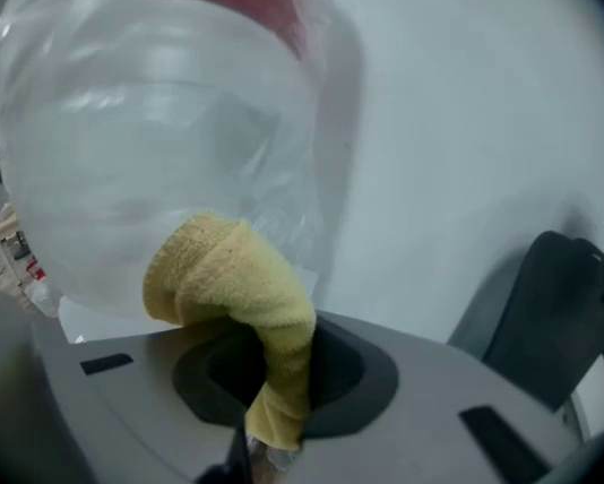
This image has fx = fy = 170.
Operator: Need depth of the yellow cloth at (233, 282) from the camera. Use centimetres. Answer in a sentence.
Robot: By my estimate, the yellow cloth at (233, 282) is 7.2 centimeters from the camera.
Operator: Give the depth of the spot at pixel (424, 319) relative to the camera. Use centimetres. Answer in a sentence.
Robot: The spot at pixel (424, 319) appears at a camera distance of 25.1 centimeters.
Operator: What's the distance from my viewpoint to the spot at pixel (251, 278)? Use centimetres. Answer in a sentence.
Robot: The image puts the spot at pixel (251, 278) at a depth of 7.3 centimeters.
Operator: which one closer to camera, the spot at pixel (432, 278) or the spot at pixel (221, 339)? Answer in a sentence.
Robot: Comparing the spot at pixel (432, 278) and the spot at pixel (221, 339), the smaller distance from the camera belongs to the spot at pixel (221, 339).
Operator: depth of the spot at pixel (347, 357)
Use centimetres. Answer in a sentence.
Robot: The distance from the camera to the spot at pixel (347, 357) is 6.6 centimeters.
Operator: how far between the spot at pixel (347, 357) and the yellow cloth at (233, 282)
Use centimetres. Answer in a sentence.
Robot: As the crow flies, the spot at pixel (347, 357) to the yellow cloth at (233, 282) is 6.0 centimeters.
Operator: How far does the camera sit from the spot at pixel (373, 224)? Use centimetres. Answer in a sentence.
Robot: The distance from the camera to the spot at pixel (373, 224) is 20.6 centimeters.
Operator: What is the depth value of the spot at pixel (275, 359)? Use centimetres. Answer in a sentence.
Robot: The z-distance from the camera to the spot at pixel (275, 359) is 8.3 centimeters.
